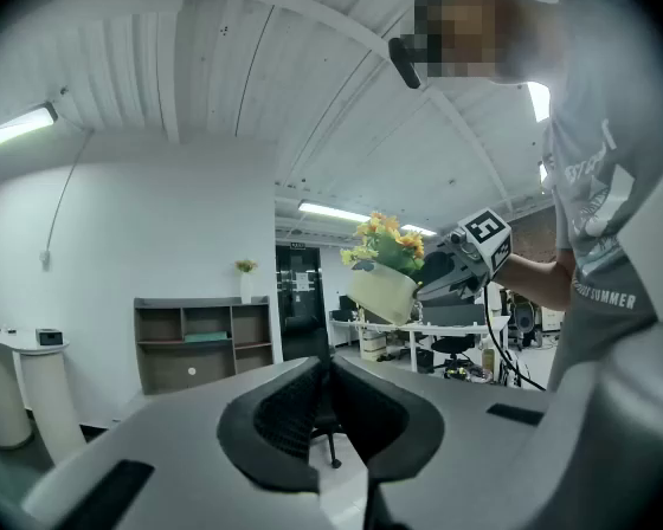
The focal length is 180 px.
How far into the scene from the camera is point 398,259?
11.01 inches

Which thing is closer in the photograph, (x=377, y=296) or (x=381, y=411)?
(x=381, y=411)

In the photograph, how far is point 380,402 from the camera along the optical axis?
0.064 metres

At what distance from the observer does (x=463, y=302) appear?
145.8cm

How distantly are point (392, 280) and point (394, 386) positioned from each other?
0.696 feet

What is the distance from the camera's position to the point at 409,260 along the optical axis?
0.286 m

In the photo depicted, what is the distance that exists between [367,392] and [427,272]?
282 mm

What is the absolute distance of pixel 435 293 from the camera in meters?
0.266

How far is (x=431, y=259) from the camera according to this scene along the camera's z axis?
0.995 ft

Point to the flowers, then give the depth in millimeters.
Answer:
(385, 245), 281 millimeters

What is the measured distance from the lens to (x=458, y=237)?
0.264 m

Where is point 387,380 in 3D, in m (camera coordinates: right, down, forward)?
(0.027, 0.055, 0.075)

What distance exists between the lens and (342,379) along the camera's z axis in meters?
0.090

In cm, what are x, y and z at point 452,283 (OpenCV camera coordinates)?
(19.5, 2.9, 25.4)

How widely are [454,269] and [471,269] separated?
0.029 m

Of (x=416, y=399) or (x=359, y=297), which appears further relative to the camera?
(x=359, y=297)

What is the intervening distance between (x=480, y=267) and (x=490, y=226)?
0.230 ft
